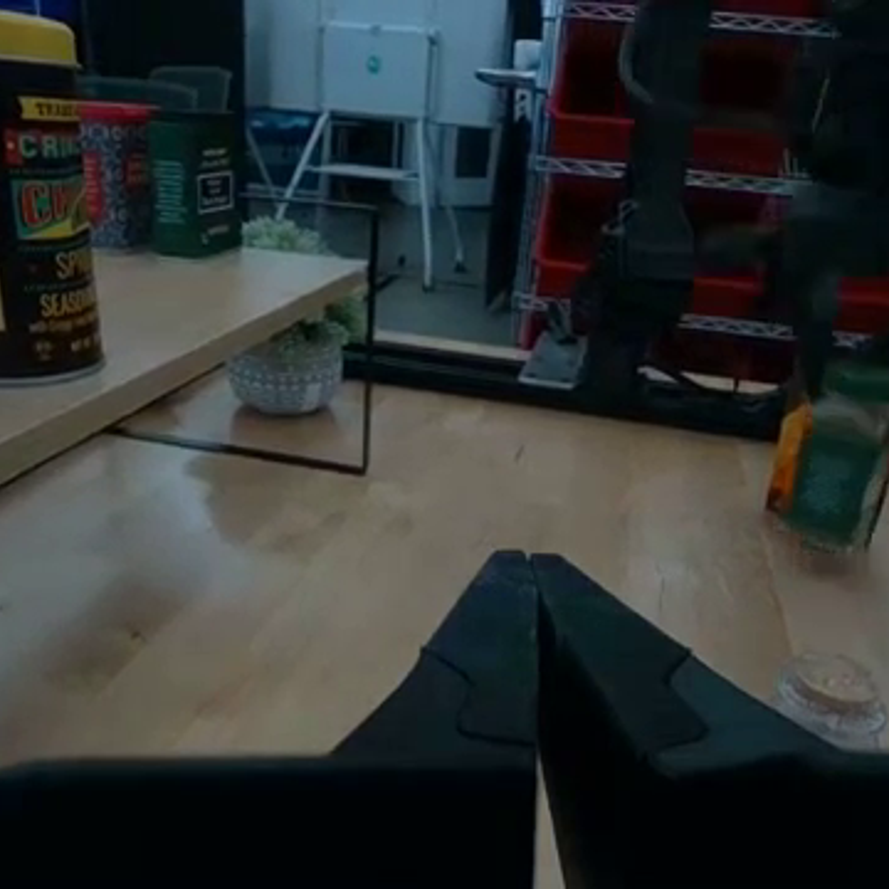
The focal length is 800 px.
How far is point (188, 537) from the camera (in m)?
0.47
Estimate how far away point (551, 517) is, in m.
0.53
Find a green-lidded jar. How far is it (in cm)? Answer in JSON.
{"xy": [830, 458], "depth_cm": 47.3}
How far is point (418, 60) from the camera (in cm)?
399.7
